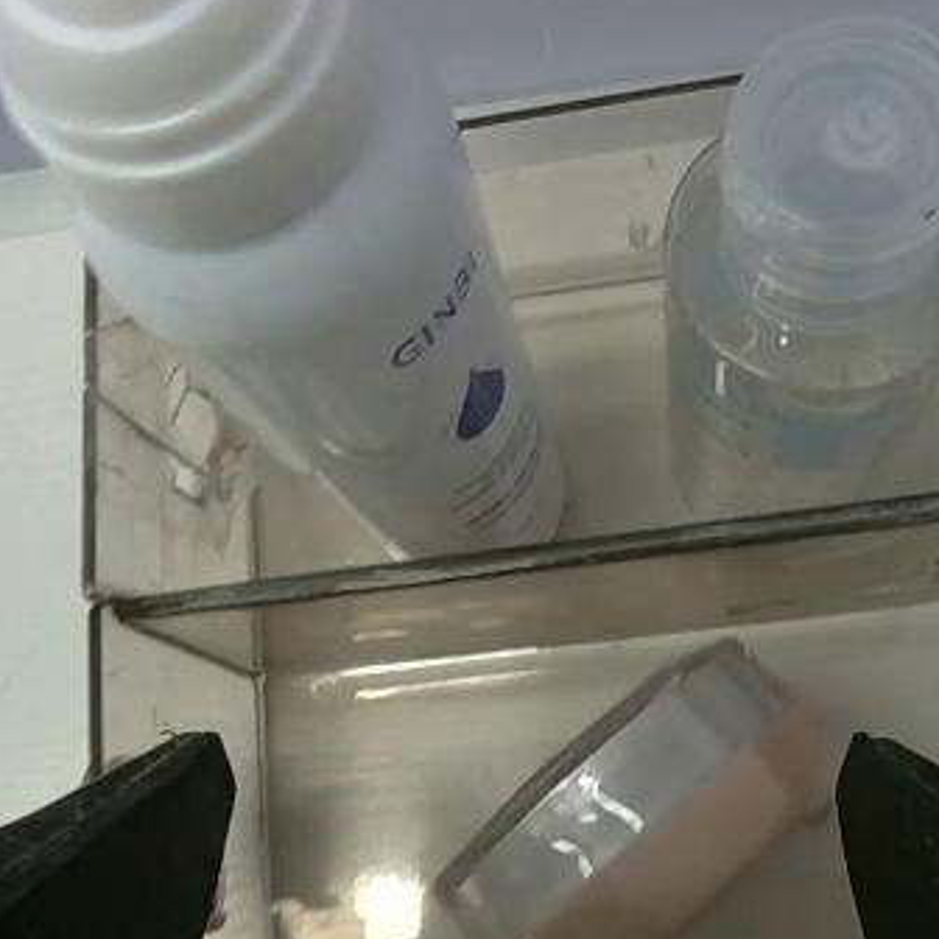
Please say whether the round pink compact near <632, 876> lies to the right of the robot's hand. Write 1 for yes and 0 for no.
1
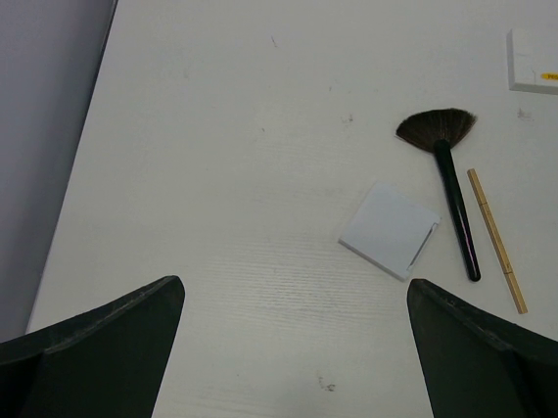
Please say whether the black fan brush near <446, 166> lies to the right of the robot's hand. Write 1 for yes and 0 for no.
1
